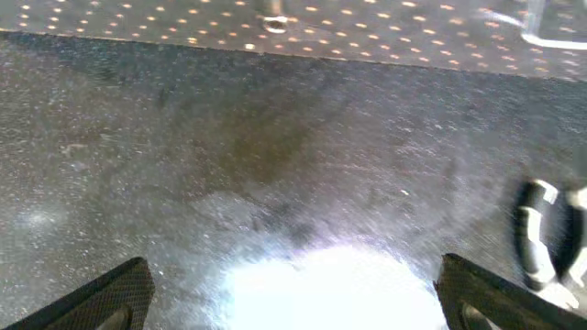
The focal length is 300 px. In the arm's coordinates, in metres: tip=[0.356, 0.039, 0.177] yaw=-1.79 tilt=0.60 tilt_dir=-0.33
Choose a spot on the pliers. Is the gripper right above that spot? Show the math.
Pliers: pixel (548, 285)
Spot straight below the gripper: (285, 230)
Offset right in the image ≈ 0.216 m
Offset up in the image ≈ -0.040 m
Image right, in the arm's axes = (cos(yaw), sin(yaw)) = (cos(-1.79), sin(-1.79)) = (-0.217, -0.976)
Image up, in the arm's axes = (-sin(yaw), cos(yaw)) = (0.976, -0.217)
Move = offset right × image right + offset up × image up = 0.216 × (-0.217, -0.976) + (-0.040) × (0.976, -0.217) = (-0.086, -0.202) m
Target = tip + move = (0.356, 0.039) + (-0.086, -0.202) = (0.270, -0.163) m
Distance to move = √((-0.086)² + (-0.202)²) = 0.220 m
Lined up (within 0.02 m)? 0.220 ≥ 0.02, so no
